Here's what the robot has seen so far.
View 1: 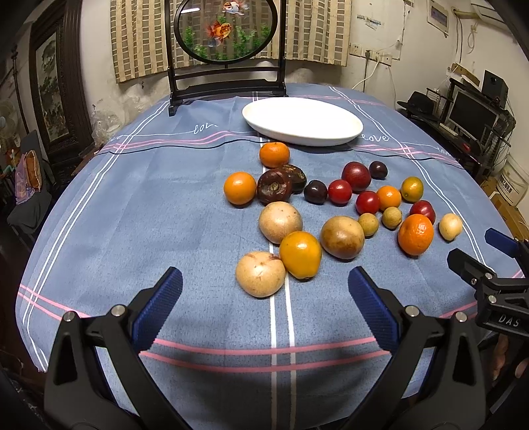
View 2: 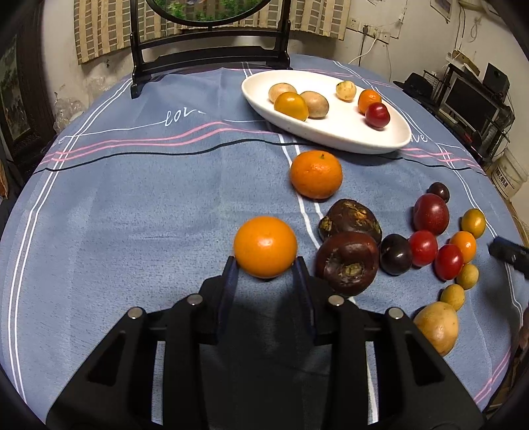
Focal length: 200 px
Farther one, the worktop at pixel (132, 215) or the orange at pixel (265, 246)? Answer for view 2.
worktop
